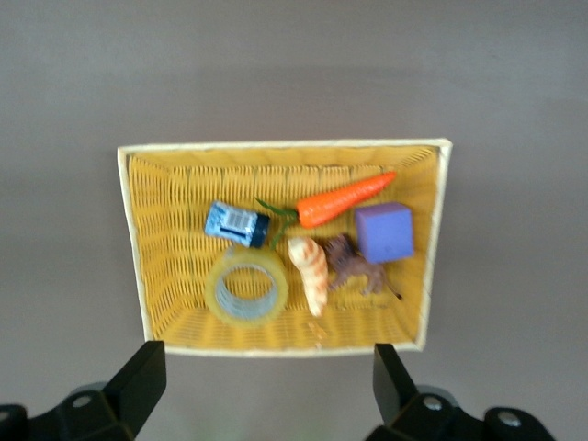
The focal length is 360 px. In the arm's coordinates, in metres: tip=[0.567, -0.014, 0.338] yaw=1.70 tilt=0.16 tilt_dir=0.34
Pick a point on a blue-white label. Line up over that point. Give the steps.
Blue-white label: pixel (230, 222)
Where the gripper would land: (277, 201)
Error right in the image: about -0.060 m
Error up in the image: about -0.018 m
Image right, in the arm's axes = (cos(yaw), sin(yaw)) = (cos(1.70), sin(1.70)) = (-0.129, 0.992)
Image up, in the arm's axes = (-sin(yaw), cos(yaw)) = (-0.992, -0.129)
Move = error right * image right + error up * image up = -0.060 * (-0.129, 0.992) + (-0.018) * (-0.992, -0.129) = (0.026, -0.057) m
New position = tip + move = (0.567, -0.014) + (0.026, -0.057) = (0.593, -0.071) m
Distance to move = sqrt(0.026^2 + (-0.057)^2) = 0.063 m
Lined up already (within 0.02 m)? 0.063 >= 0.02, so no
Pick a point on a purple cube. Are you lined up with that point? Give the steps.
Purple cube: pixel (384, 224)
Where the gripper would land: (277, 201)
Error right in the image: about 0.132 m
Error up in the image: about -0.019 m
Image right, in the arm's axes = (cos(yaw), sin(yaw)) = (cos(1.70), sin(1.70)) = (-0.129, 0.992)
Image up, in the arm's axes = (-sin(yaw), cos(yaw)) = (-0.992, -0.129)
Move = error right * image right + error up * image up = 0.132 * (-0.129, 0.992) + (-0.019) * (-0.992, -0.129) = (0.002, 0.133) m
New position = tip + move = (0.567, -0.014) + (0.002, 0.133) = (0.569, 0.119) m
Distance to move = sqrt(0.002^2 + 0.133^2) = 0.133 m
Lined up (within 0.02 m)? 0.133 >= 0.02, so no
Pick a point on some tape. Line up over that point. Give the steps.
Tape: pixel (245, 312)
Where the gripper would land: (277, 201)
Error right in the image: about -0.047 m
Error up in the image: about -0.152 m
Image right, in the arm's axes = (cos(yaw), sin(yaw)) = (cos(1.70), sin(1.70)) = (-0.129, 0.992)
Image up, in the arm's axes = (-sin(yaw), cos(yaw)) = (-0.992, -0.129)
Move = error right * image right + error up * image up = -0.047 * (-0.129, 0.992) + (-0.152) * (-0.992, -0.129) = (0.157, -0.027) m
New position = tip + move = (0.567, -0.014) + (0.157, -0.027) = (0.724, -0.041) m
Distance to move = sqrt(0.157^2 + (-0.027)^2) = 0.159 m
Lined up already (within 0.02 m)? 0.159 >= 0.02, so no
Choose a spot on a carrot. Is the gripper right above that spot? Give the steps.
Carrot: pixel (317, 209)
Where the gripper would land: (277, 201)
Error right in the image: about 0.051 m
Error up in the image: about -0.005 m
Image right, in the arm's axes = (cos(yaw), sin(yaw)) = (cos(1.70), sin(1.70)) = (-0.129, 0.992)
Image up, in the arm's axes = (-sin(yaw), cos(yaw)) = (-0.992, -0.129)
Move = error right * image right + error up * image up = 0.051 * (-0.129, 0.992) + (-0.005) * (-0.992, -0.129) = (-0.002, 0.051) m
New position = tip + move = (0.567, -0.014) + (-0.002, 0.051) = (0.565, 0.037) m
Distance to move = sqrt((-0.002)^2 + 0.051^2) = 0.051 m
Lined up (within 0.02 m)? 0.051 >= 0.02, so no
